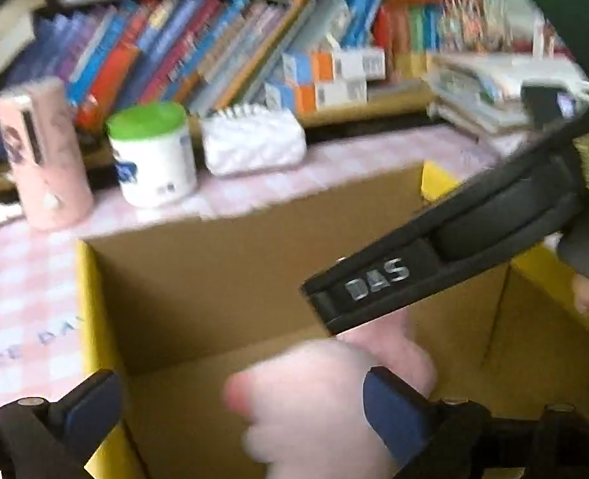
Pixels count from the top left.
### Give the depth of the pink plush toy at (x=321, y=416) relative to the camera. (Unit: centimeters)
21.3

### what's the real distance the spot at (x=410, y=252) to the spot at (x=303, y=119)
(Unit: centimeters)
54.7

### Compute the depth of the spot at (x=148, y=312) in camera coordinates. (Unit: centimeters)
30.2

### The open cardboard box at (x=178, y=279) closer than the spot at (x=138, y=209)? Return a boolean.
true

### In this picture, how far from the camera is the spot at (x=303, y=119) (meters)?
0.677

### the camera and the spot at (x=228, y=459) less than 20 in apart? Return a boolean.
true

